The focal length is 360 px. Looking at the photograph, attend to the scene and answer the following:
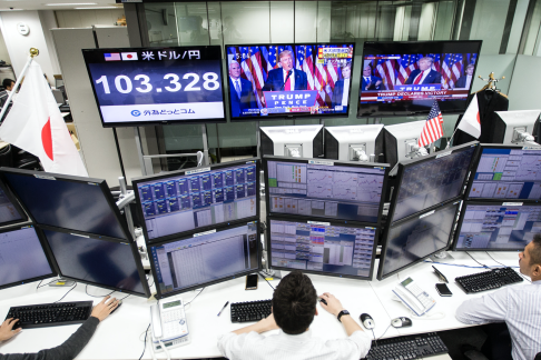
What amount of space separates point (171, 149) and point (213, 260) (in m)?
3.73

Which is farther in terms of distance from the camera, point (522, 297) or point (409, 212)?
point (409, 212)

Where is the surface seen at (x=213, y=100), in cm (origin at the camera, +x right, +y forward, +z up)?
(-67, 439, 93)

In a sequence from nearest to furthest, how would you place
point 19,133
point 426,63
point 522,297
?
point 522,297, point 19,133, point 426,63

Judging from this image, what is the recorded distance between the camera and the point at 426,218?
2.04m

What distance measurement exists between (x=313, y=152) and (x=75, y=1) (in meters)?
9.87

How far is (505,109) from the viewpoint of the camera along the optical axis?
446 centimetres

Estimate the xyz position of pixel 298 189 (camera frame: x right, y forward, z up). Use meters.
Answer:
(0.15, 1.88, -0.05)

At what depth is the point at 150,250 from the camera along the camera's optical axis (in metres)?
1.81

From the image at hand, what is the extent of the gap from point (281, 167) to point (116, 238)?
3.01 feet

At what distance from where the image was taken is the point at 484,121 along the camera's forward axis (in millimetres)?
3767

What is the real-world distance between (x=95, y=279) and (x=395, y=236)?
68.6 inches

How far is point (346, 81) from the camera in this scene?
4728mm

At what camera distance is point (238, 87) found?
4631mm

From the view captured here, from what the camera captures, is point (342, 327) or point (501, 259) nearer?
point (342, 327)

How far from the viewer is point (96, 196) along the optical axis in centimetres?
171

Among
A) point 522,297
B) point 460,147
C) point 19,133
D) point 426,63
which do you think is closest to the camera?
point 522,297

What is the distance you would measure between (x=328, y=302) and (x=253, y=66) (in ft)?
11.3

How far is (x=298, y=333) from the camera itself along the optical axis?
1387 mm

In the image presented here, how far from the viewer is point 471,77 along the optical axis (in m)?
4.93

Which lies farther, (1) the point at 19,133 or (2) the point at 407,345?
(1) the point at 19,133

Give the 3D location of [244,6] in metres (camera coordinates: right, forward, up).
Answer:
(-0.33, 5.01, 2.29)

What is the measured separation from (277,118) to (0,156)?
3.19 meters
